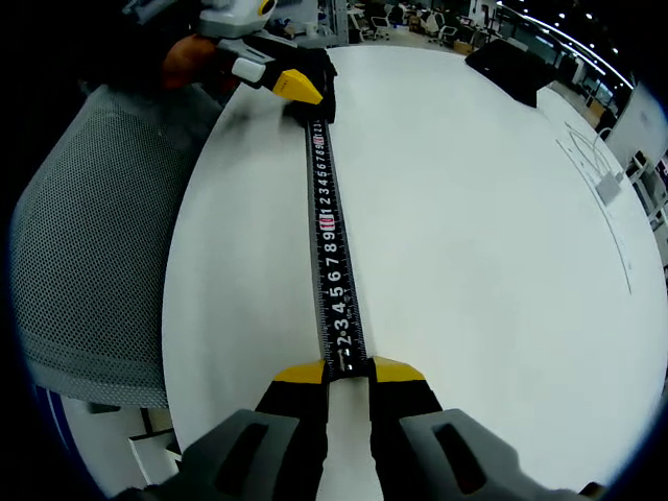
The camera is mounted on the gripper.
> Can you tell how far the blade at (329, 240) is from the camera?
14.5 cm
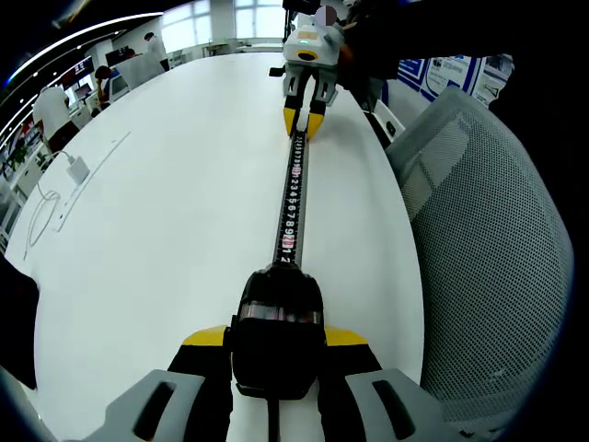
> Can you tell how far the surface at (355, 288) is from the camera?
17.5 cm
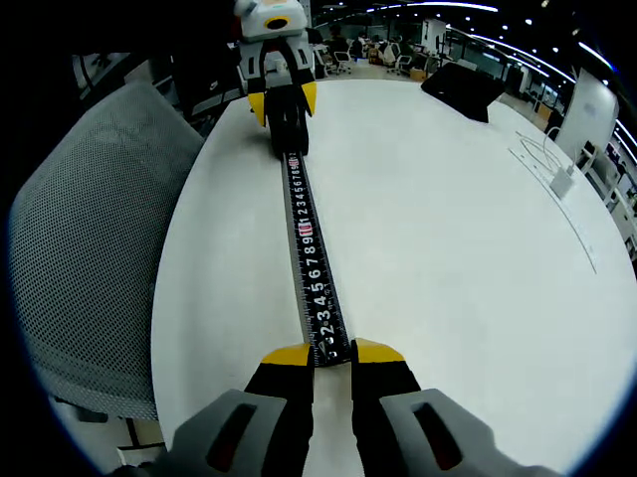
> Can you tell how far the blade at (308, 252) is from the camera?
15.7 cm
